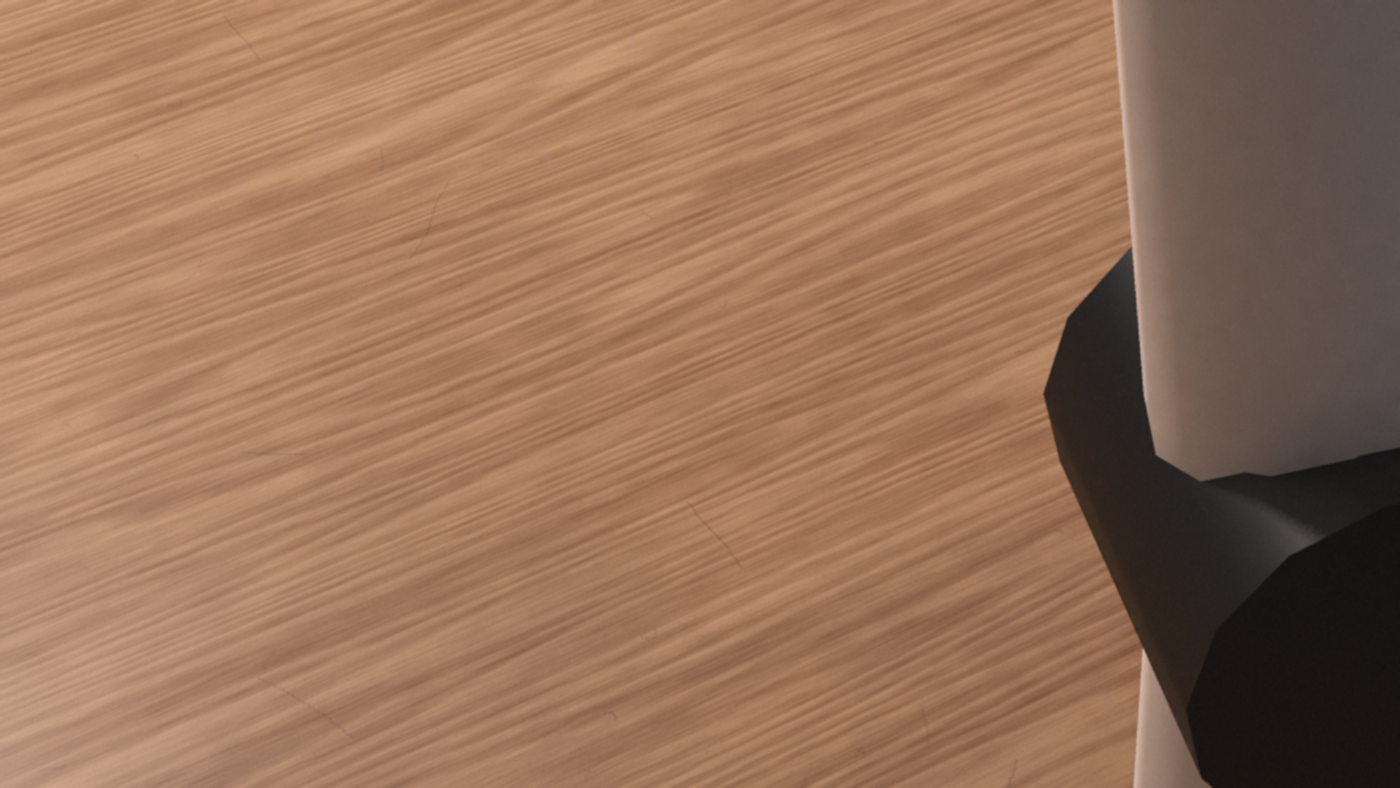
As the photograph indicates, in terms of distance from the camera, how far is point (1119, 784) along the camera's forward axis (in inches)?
27.93

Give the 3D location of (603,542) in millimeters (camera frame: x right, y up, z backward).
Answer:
(-24, -36, -779)

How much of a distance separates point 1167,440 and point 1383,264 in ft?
0.18

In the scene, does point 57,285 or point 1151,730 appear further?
point 57,285

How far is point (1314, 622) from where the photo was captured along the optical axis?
469 mm

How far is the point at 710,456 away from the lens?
2.633ft

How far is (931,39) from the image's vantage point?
94.8cm

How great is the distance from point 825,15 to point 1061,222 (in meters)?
0.12

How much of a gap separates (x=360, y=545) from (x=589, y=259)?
12.6cm

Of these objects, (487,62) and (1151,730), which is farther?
(487,62)

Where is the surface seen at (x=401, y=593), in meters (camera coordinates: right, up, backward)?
(-0.072, -0.048, -0.767)

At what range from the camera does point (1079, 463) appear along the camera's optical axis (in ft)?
1.70

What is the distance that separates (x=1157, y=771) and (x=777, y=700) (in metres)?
0.21

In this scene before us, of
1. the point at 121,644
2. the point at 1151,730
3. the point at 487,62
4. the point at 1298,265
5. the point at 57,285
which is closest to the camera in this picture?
the point at 1298,265

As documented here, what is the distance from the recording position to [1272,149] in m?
0.43

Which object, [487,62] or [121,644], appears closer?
[121,644]

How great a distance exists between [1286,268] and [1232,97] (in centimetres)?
2.9

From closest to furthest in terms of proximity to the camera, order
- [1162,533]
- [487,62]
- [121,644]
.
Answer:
[1162,533] → [121,644] → [487,62]

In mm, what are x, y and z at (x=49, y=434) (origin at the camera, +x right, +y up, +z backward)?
(-167, -10, -820)

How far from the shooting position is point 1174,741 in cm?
52.4

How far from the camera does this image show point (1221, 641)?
468 mm

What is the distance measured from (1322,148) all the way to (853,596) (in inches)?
13.49

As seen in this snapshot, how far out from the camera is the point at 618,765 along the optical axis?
72.0 centimetres
